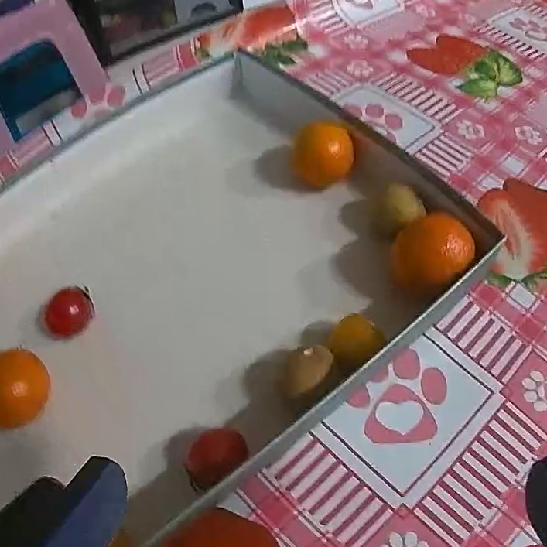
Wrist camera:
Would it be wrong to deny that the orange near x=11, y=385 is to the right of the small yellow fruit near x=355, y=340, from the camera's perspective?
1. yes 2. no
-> 2
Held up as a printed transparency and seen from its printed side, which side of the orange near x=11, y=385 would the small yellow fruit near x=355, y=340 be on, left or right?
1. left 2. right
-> 2
